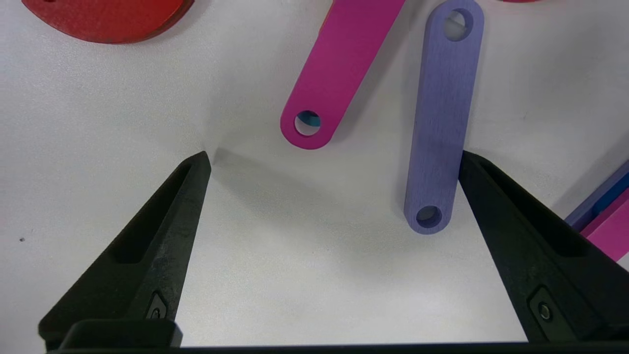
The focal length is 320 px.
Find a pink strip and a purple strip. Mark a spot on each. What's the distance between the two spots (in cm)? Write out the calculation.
Pink strip: pixel (339, 69), depth ≈ 10.9 cm
Purple strip: pixel (443, 123), depth ≈ 11.7 cm
Offset across the image ≈ 4.2 cm
Depth offset = 11.7 − 10.9 = 0.8 cm
Straight-line distance = √(offset across the image² + depth offset²) = √(4.2² + 0.8²) = 4.3 cm
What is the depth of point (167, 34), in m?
0.113
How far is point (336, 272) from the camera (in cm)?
14.6
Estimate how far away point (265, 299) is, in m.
0.151
